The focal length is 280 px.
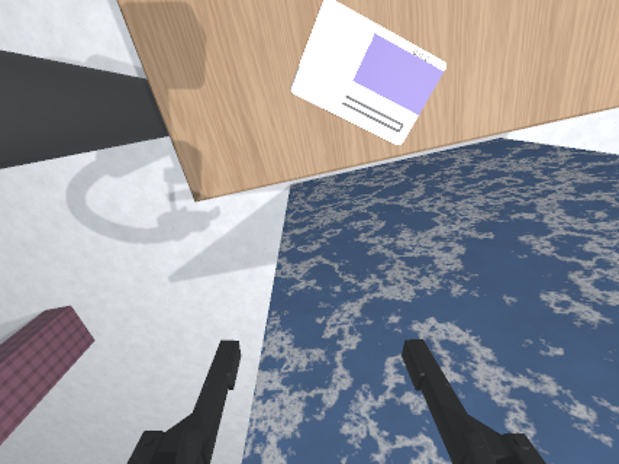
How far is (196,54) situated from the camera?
7.19 inches

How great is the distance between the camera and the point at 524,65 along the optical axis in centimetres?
19.2

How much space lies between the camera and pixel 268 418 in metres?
0.26

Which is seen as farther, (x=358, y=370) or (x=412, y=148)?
(x=358, y=370)

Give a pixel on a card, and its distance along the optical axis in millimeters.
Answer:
[366,73], 190 millimeters

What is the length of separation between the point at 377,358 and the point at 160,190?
114.9 centimetres

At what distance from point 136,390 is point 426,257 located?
6.429 ft

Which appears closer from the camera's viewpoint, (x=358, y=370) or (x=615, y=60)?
(x=615, y=60)

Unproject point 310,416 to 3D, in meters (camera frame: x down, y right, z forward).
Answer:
(0.174, 0.001, 0.257)

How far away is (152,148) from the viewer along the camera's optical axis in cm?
109.2

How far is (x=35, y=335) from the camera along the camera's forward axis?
1171 millimetres

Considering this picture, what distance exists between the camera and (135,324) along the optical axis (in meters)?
1.43

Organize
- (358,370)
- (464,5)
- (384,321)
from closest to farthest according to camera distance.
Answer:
(464,5) → (358,370) → (384,321)

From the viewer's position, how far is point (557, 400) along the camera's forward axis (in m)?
0.24

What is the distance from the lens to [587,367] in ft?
0.85

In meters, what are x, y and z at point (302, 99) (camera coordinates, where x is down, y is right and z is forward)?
(-0.089, -0.006, 0.195)

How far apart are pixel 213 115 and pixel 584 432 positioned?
0.35 meters

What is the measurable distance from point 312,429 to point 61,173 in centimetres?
141.6
